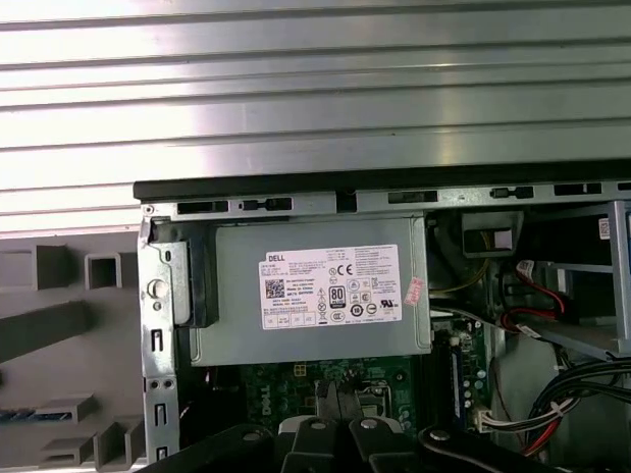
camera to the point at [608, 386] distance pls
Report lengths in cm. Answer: Approximately 29.3 centimeters.
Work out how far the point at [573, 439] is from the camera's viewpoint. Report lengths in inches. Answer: Roughly 15.1 inches.
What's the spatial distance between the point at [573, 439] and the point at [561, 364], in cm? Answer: Around 11.4 centimeters.
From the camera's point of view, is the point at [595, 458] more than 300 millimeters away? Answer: Yes.
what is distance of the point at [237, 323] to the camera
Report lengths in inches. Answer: Somewhere near 8.7 inches.
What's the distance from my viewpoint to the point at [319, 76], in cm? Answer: 38.9 centimeters.
